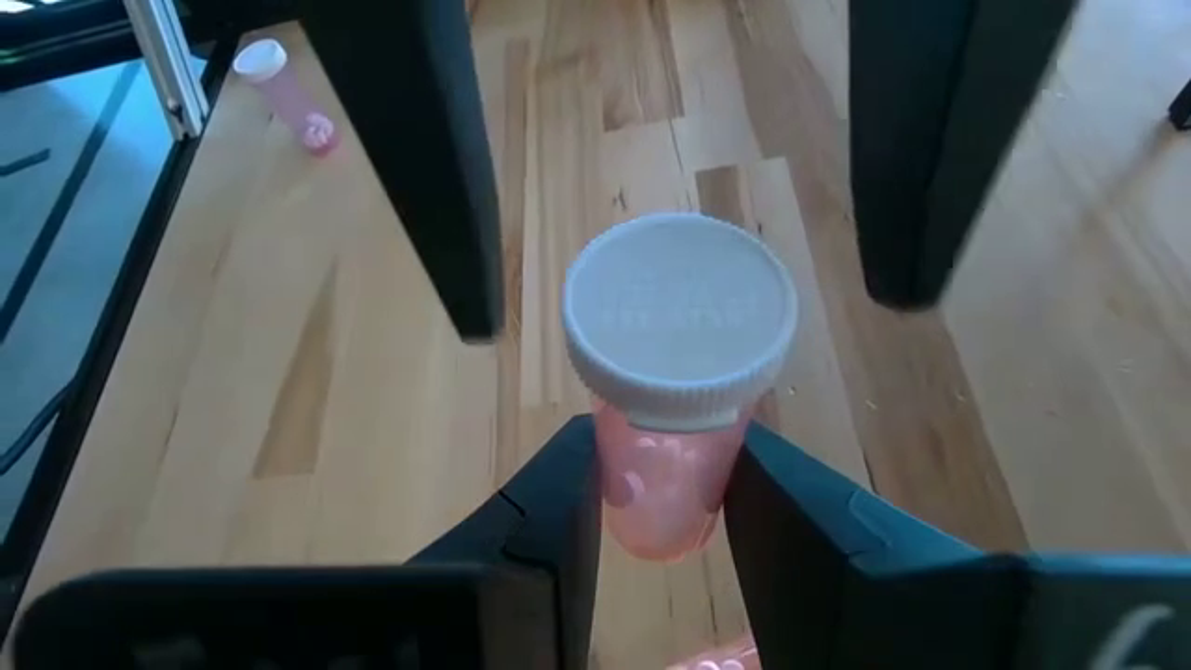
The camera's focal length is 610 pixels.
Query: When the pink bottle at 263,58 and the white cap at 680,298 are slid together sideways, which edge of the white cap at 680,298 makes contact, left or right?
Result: left
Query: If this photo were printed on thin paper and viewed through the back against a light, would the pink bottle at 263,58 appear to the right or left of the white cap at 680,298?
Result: right
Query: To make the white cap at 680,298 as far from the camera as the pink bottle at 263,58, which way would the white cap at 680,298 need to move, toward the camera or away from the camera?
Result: away from the camera
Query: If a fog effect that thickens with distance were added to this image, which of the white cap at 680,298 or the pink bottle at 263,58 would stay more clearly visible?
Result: the white cap
